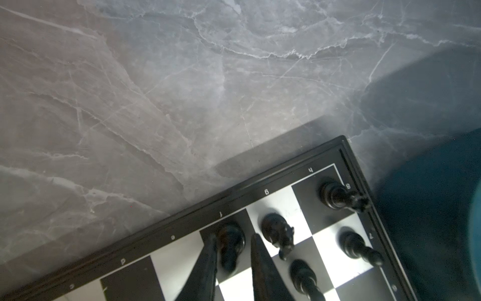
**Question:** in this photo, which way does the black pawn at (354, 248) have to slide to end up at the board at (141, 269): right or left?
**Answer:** left

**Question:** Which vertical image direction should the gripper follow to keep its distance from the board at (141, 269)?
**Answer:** up

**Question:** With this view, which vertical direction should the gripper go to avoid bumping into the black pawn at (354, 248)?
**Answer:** up

